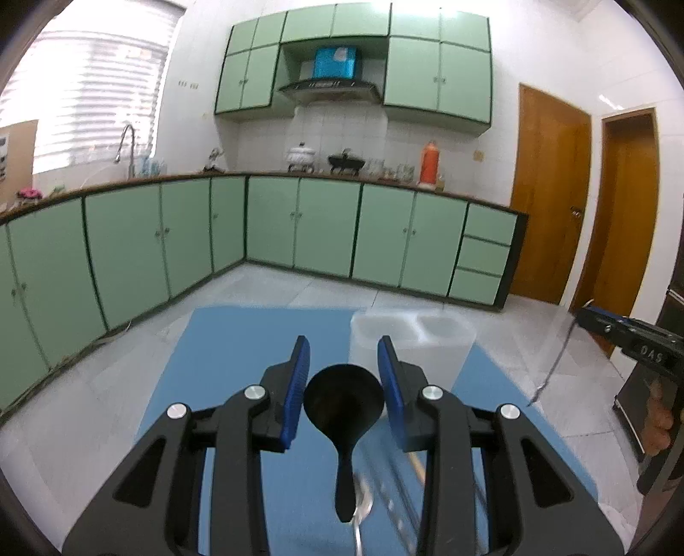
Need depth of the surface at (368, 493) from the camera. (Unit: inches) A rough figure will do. Somewhere near 8 inches.
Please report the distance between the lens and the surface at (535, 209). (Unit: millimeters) It's 1832 millimeters away.
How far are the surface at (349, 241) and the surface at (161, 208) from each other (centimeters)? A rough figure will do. About 125 centimeters apart.
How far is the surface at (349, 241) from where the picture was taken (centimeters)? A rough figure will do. Approximately 185 centimeters.
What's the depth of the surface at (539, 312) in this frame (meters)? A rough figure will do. Around 1.84 meters.
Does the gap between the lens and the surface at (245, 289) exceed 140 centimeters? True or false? true
